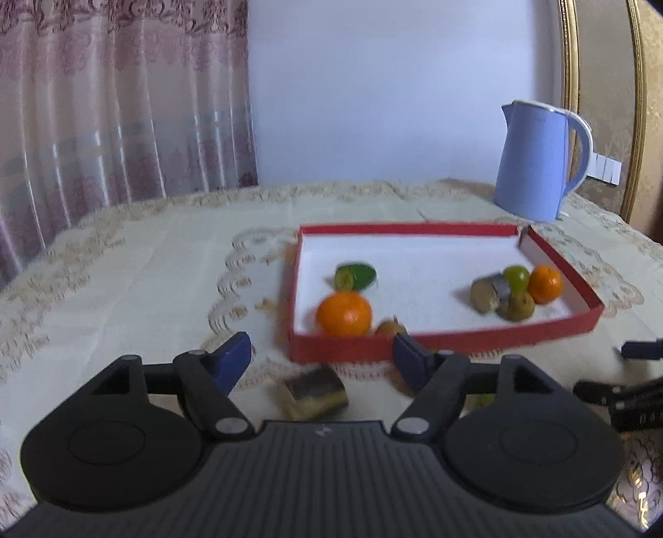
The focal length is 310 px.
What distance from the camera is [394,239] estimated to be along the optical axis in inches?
14.61

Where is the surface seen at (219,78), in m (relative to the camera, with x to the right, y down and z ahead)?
(-0.411, -0.727, 1.008)

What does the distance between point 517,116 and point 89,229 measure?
840mm

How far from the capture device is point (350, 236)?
0.37 m

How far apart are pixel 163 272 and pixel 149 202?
313mm

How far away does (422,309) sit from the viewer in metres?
0.28

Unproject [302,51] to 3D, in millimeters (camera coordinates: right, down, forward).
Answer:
(-85, -821, 999)

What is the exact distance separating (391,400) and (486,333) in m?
0.09

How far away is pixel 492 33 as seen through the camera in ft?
2.44

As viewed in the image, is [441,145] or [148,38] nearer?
[148,38]

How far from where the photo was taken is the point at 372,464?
49 millimetres

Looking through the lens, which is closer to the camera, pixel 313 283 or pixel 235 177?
pixel 313 283

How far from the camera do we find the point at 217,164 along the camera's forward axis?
1.14 meters

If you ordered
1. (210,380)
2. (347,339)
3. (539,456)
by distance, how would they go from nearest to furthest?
(539,456) < (210,380) < (347,339)

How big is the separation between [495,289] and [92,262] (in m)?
0.51

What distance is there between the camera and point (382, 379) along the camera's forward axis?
211 millimetres

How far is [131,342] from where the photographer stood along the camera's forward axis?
0.771 ft

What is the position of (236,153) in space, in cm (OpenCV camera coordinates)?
(-37.7, -47.1, 123.7)

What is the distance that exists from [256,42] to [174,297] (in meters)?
1.19

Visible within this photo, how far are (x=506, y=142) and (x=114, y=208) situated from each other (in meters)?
0.83

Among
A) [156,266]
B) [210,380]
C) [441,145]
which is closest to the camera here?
[210,380]

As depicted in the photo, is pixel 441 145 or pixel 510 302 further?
pixel 441 145

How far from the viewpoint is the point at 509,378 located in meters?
0.07
